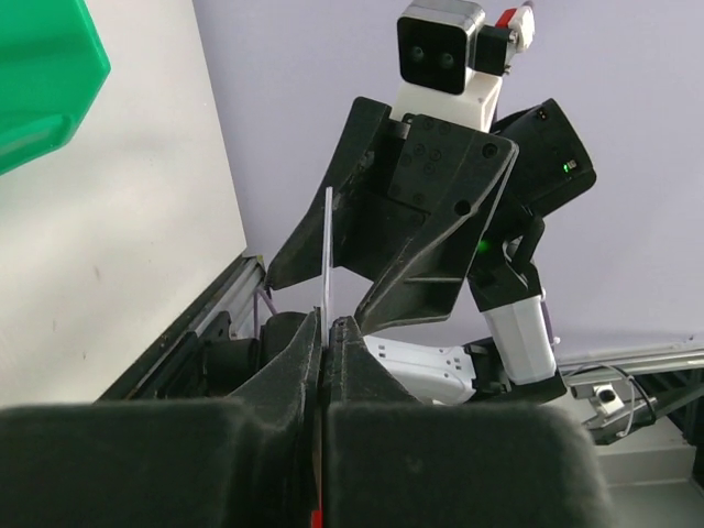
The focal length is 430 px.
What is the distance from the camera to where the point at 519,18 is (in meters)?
0.225

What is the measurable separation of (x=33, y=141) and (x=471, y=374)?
455mm

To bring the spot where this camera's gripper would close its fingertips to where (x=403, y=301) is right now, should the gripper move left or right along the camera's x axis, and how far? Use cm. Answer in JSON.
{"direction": "right", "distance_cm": 3.0}

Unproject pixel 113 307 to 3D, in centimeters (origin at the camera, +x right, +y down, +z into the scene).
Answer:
(-20.2, 3.2, 35.8)

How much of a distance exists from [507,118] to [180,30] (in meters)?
0.473

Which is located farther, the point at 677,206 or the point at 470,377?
the point at 677,206

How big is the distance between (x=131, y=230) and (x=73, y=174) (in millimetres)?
80

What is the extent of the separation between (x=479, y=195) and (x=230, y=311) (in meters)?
0.479

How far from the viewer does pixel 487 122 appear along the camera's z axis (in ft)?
0.826

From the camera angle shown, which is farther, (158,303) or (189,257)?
(189,257)

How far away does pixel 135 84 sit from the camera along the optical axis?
43.4 centimetres

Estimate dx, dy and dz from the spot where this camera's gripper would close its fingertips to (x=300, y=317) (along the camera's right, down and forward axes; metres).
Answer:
(-0.056, 0.037, 0.351)

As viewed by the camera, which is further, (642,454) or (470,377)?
(642,454)

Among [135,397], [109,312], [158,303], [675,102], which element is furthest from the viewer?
[675,102]

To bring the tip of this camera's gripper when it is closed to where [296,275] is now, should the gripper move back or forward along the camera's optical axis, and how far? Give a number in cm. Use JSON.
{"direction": "forward", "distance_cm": 6.7}

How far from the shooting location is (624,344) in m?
0.811

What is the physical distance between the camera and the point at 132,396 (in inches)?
14.80

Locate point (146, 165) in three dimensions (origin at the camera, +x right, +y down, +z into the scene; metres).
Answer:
(-0.213, -0.106, 0.437)

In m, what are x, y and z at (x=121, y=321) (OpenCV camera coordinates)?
(-0.200, 0.045, 0.366)

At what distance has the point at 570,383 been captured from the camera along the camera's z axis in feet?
2.521

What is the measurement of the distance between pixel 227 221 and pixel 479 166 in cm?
51.0

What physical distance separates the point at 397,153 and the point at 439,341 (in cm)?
61.1

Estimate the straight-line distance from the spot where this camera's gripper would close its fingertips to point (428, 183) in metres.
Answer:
0.124

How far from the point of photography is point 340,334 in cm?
11.6

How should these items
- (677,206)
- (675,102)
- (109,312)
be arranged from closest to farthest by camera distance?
(109,312) < (675,102) < (677,206)

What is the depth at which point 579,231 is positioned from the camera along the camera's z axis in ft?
2.393

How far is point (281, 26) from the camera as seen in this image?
657mm
